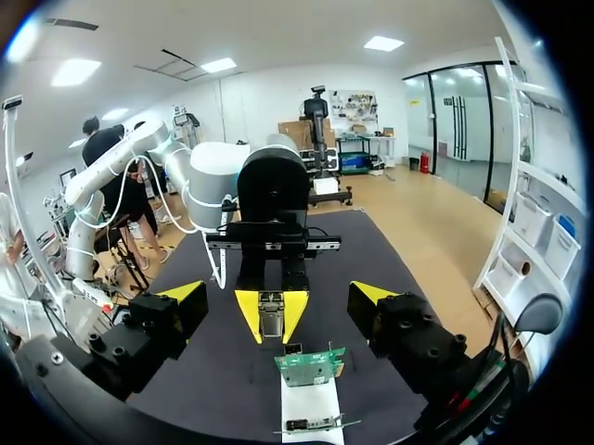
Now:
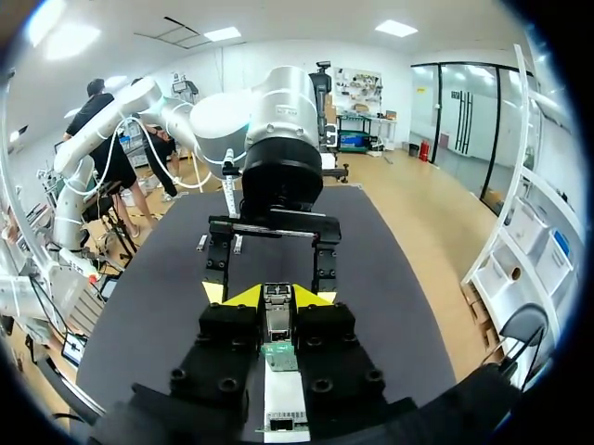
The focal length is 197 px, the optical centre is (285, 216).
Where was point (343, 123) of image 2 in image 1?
[343, 146]
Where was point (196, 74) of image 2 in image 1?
[196, 106]
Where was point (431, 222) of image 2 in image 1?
[437, 233]
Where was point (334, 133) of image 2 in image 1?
[335, 156]
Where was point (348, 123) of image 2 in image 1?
[348, 145]
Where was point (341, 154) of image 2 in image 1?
[343, 177]
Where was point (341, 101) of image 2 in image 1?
[338, 124]
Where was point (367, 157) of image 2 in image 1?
[369, 177]
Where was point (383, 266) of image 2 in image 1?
[389, 283]
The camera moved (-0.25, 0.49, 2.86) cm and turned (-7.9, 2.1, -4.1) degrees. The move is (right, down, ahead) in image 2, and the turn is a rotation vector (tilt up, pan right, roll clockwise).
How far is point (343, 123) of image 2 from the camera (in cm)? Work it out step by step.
Same point in image 1: (343, 146)
Lens distortion: too large to triangulate
Depth by eye ~ 345.3 cm
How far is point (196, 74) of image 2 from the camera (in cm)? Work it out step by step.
Same point in image 1: (196, 106)
Lens distortion: too large to triangulate
Depth by eye ~ 287.9 cm
